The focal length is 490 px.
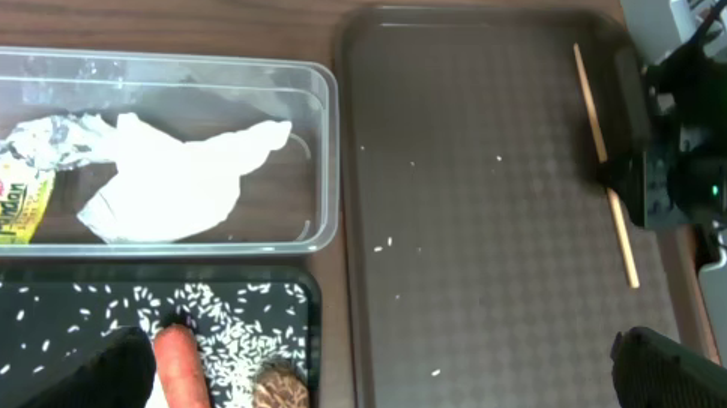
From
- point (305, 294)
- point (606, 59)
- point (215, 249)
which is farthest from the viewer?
point (606, 59)

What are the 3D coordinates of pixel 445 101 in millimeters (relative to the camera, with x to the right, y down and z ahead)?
(76, -96, 446)

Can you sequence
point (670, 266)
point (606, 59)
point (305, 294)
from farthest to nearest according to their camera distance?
point (606, 59) → point (670, 266) → point (305, 294)

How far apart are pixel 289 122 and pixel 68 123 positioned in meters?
0.17

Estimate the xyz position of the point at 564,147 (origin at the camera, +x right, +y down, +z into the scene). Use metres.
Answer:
(0.188, -0.053, 0.446)

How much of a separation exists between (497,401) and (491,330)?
0.05 metres

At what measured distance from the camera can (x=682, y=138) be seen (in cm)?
32.8

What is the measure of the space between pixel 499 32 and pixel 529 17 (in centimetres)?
3.8

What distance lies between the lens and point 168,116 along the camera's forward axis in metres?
0.41

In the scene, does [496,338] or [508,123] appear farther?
[508,123]

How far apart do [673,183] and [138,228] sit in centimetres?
39.7

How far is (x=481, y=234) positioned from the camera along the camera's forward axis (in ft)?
1.38

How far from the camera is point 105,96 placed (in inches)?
14.74

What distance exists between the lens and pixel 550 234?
0.42 meters

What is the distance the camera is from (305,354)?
38.4 cm

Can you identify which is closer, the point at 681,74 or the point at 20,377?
the point at 681,74

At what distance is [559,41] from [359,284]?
1.025 feet

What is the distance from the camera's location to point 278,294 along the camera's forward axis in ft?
1.29

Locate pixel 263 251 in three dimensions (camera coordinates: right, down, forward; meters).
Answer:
(-0.068, 0.032, 0.341)

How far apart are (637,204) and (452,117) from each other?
0.17 meters

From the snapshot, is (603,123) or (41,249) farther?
(603,123)

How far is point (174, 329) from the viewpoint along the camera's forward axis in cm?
35.5

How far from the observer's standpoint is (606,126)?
455 mm
